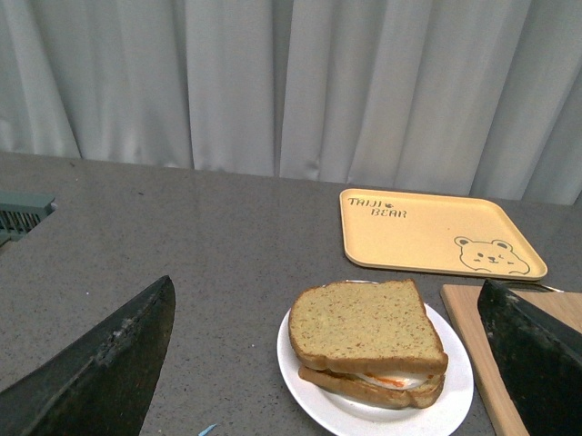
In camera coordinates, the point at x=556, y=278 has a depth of fifty-four centimetres.
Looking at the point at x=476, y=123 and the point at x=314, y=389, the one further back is the point at x=476, y=123.
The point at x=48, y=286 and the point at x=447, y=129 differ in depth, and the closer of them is the point at x=48, y=286.
